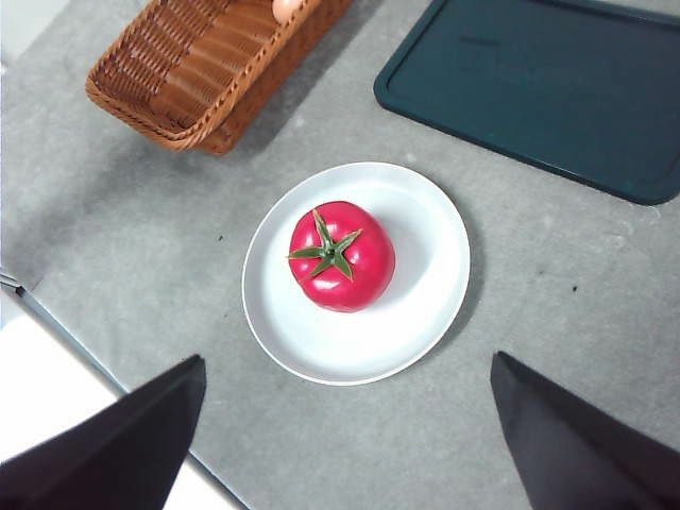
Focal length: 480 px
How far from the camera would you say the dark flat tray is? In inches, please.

16 inches

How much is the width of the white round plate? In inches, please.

7 inches

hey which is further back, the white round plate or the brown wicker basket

The brown wicker basket

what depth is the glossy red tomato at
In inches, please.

13 inches

